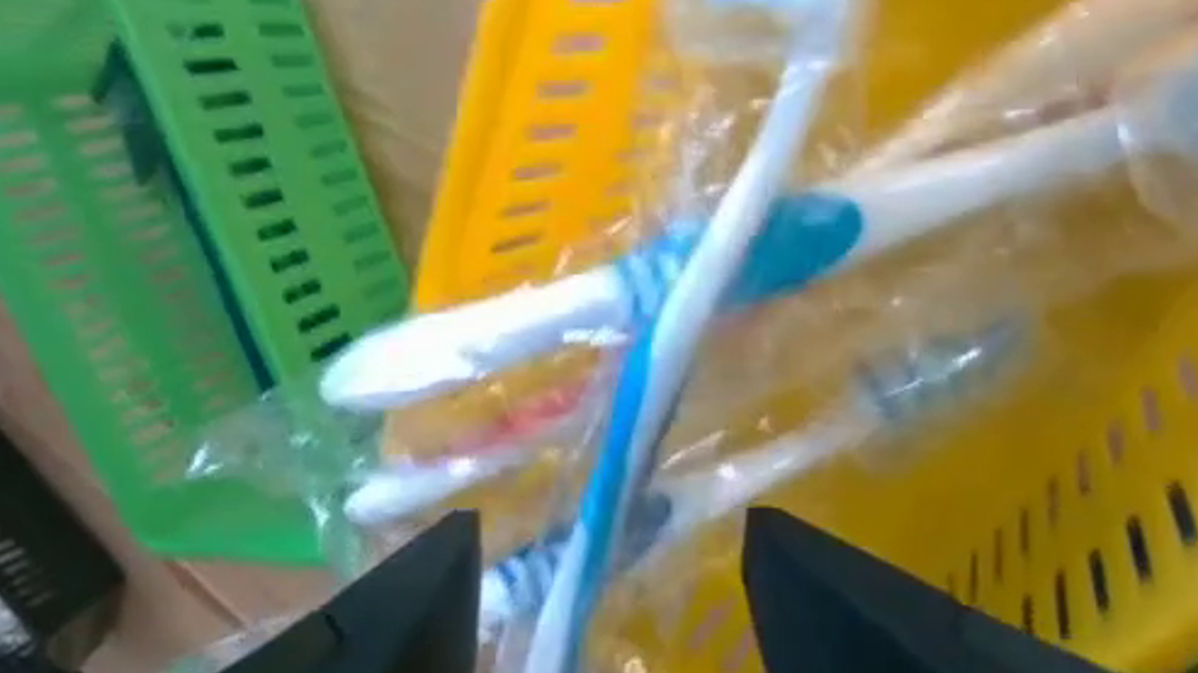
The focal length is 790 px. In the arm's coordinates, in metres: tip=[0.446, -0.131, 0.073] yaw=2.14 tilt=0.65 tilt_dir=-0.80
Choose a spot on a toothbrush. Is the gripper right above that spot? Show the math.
Toothbrush: at (657, 368)
Going straight down, the gripper lands at: (626, 534)
Offset right in the picture ≈ 0.001 m
Offset up in the picture ≈ 0.026 m
Picture right, in the arm's axes = (cos(yaw), sin(yaw)) = (cos(2.14), sin(2.14)) = (-0.539, 0.842)
Picture up, in the arm's axes = (-sin(yaw), cos(yaw)) = (-0.842, -0.539)
Move = offset right * picture right + offset up * picture up = 0.001 * (-0.539, 0.842) + 0.026 * (-0.842, -0.539) = (-0.022, -0.013) m
New position = tip + move = (0.446, -0.131) + (-0.022, -0.013) = (0.424, -0.144) m
Length of the move = sqrt((-0.022)^2 + (-0.013)^2) = 0.026 m
Lined up (within 0.02 m)? 0.026 >= 0.02, so no
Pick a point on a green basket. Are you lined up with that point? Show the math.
Green basket: at (115, 292)
Going straight down, the gripper lands at: (626, 534)
Offset right in the picture ≈ -0.197 m
Offset up in the picture ≈ -0.014 m (measured in the arm's xy plane; from this camera angle, the point appears above the landing spot)
Picture right, in the arm's axes = (cos(yaw), sin(yaw)) = (cos(2.14), sin(2.14)) = (-0.539, 0.842)
Picture up, in the arm's axes = (-sin(yaw), cos(yaw)) = (-0.842, -0.539)
Move = offset right * picture right + offset up * picture up = -0.197 * (-0.539, 0.842) + (-0.014) * (-0.842, -0.539) = (0.118, -0.158) m
New position = tip + move = (0.446, -0.131) + (0.118, -0.158) = (0.564, -0.289) m
Length of the move = sqrt(0.118^2 + (-0.158)^2) = 0.197 m
Lined up (within 0.02 m)? 0.197 >= 0.02, so no
